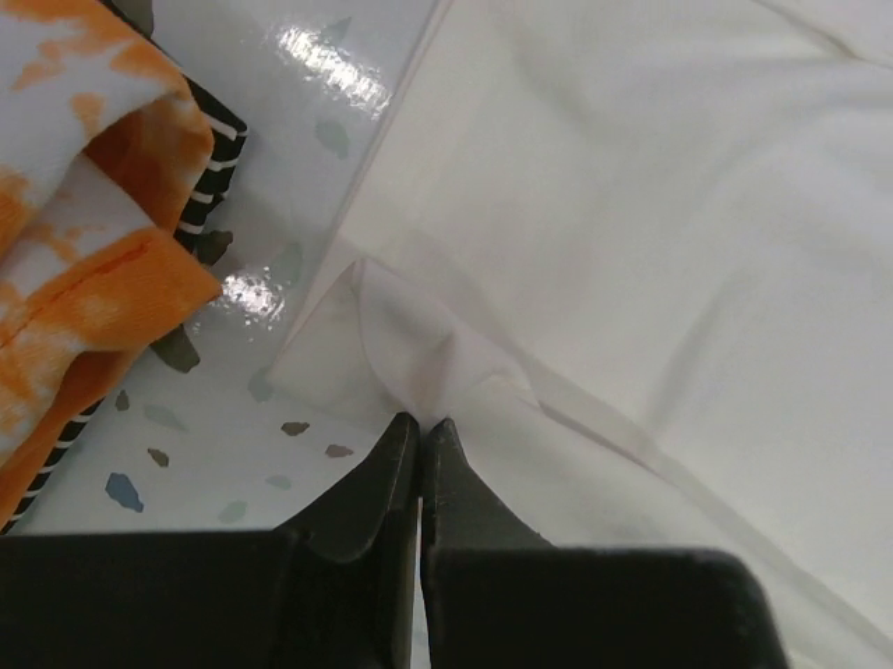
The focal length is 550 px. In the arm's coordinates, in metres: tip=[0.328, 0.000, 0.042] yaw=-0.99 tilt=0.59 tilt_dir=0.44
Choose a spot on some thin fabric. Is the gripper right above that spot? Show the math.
Thin fabric: pixel (419, 349)
Spot straight below the gripper: (420, 393)
Offset right in the image ≈ -0.001 m
Offset up in the image ≈ 0.014 m
Image right, in the arm's axes = (cos(yaw), sin(yaw)) = (cos(-0.99), sin(-0.99)) = (0.549, -0.836)
Image up, in the arm's axes = (-sin(yaw), cos(yaw)) = (0.836, 0.549)
Move = offset right · image right + offset up · image up = -0.001 · (0.549, -0.836) + 0.014 · (0.836, 0.549) = (0.011, 0.009) m
Goal = tip + move = (0.328, 0.000) + (0.011, 0.009) = (0.339, 0.009) m
Distance to move = √(0.011² + 0.009²) = 0.014 m
Lined up (within 0.02 m)? 0.014 < 0.02, so yes
